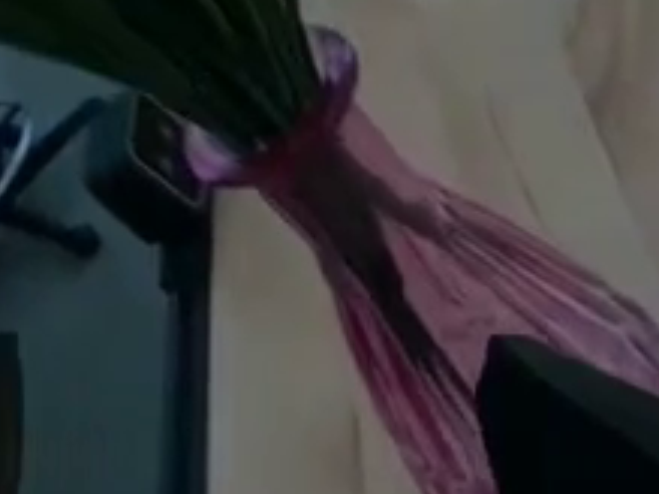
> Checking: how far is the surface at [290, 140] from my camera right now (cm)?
15.5
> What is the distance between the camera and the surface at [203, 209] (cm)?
39.6
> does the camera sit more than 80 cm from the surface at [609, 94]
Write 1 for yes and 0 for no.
0
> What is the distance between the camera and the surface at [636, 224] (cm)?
29.8
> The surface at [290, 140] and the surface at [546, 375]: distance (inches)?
2.8
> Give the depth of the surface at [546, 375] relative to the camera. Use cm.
9.7
